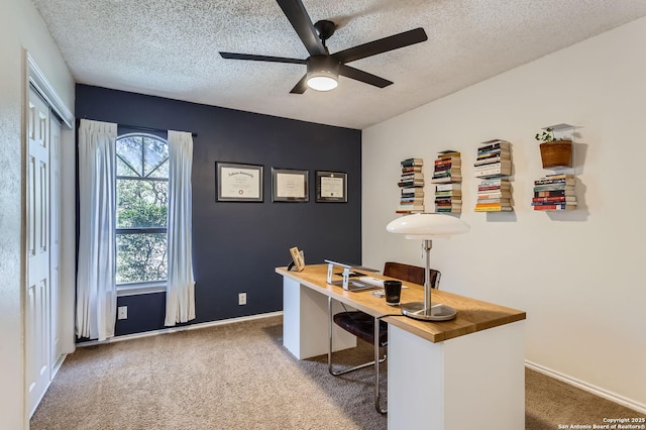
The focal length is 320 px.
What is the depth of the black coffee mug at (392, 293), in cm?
176.2
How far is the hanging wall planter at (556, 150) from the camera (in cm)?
230.3
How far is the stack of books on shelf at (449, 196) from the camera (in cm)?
319.5
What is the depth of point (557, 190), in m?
2.34
